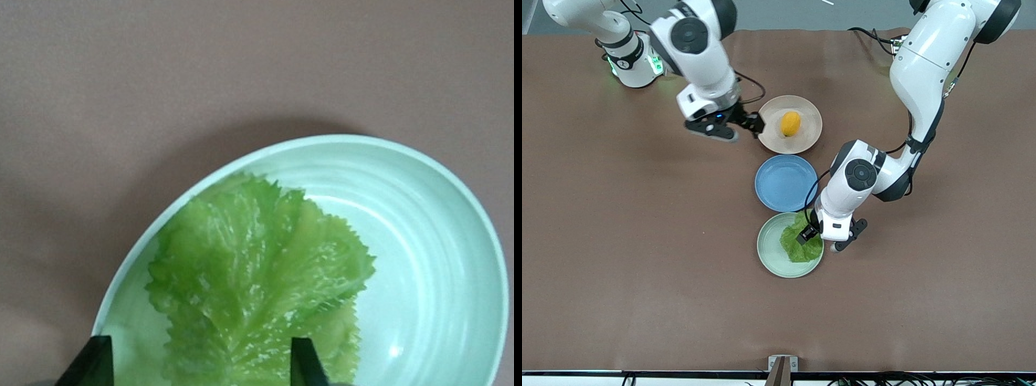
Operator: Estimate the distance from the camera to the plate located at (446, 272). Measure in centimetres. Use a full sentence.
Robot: The distance between the lens and the plate located at (446, 272) is 21.2 cm.
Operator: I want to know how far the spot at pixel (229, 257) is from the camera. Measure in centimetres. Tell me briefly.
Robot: The spot at pixel (229, 257) sits 16.9 cm from the camera.
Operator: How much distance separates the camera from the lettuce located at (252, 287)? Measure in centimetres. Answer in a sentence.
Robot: The distance between the camera and the lettuce located at (252, 287) comes out to 17.6 cm.
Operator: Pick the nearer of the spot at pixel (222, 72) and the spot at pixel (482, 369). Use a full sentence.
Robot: Depth-wise, of the spot at pixel (222, 72) and the spot at pixel (482, 369), the nearer is the spot at pixel (222, 72).
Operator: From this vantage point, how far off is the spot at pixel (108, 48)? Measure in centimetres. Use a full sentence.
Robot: The distance between the lens and the spot at pixel (108, 48) is 16.1 cm.
